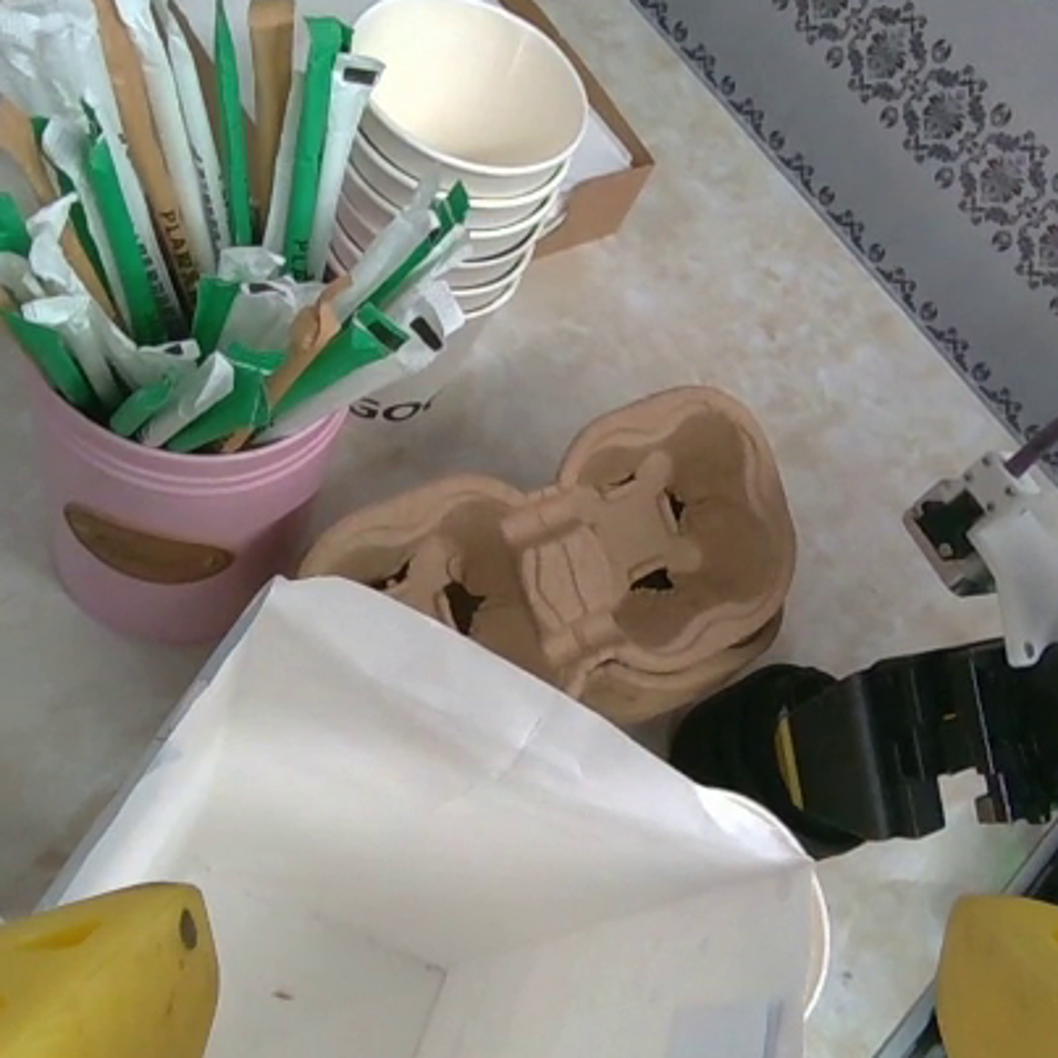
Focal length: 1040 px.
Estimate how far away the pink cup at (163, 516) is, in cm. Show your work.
Physical size ≈ 8.4 cm
Edges: (46, 502), (294, 532)
Size in the image = √((294 − 46)² + (532 − 502)²) = 250 px
Depth = focal length × physical size ÷ size in the image = 1040 × 8.4 ÷ 250 = 34.9 cm
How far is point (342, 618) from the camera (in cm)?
18.4
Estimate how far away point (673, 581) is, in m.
0.447
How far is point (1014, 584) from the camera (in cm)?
35.8
